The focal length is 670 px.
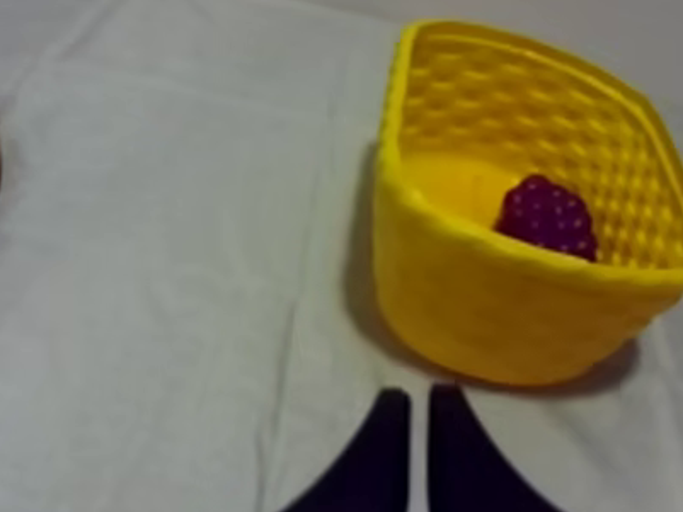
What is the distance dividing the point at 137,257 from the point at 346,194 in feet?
0.465

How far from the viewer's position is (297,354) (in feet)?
1.088

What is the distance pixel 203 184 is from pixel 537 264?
0.232 meters

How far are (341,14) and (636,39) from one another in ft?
0.975

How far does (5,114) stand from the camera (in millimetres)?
428

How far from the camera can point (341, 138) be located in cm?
47.0

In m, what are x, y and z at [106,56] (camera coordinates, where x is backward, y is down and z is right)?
(-0.498, -0.159, -0.195)

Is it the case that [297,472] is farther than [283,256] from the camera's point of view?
No

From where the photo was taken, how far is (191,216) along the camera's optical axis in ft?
1.269

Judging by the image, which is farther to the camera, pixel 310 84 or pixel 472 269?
pixel 310 84

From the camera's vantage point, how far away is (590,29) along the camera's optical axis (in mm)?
598

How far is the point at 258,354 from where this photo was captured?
32.6 cm

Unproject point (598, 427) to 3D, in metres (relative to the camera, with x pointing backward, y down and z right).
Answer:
(-0.327, 0.093, 0.136)

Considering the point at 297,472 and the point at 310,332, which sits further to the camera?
the point at 310,332

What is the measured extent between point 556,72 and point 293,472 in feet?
0.992

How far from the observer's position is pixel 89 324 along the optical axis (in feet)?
1.048

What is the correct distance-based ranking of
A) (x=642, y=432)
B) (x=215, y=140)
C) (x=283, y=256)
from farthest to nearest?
1. (x=215, y=140)
2. (x=283, y=256)
3. (x=642, y=432)

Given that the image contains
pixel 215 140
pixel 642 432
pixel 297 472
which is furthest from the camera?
pixel 215 140

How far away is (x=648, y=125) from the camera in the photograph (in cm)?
38.7

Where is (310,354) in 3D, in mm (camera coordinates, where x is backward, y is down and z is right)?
(-333, 50, -16)

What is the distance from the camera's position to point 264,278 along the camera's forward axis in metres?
0.363

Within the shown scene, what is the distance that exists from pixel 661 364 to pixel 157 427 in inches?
11.47

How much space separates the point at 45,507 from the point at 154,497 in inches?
1.93
